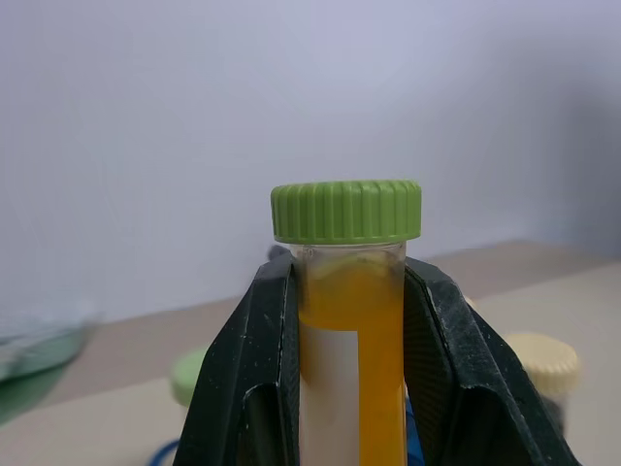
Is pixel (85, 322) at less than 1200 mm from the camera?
yes
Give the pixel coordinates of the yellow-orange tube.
(351, 319)
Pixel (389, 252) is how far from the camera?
79 mm
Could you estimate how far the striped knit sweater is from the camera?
not in this picture
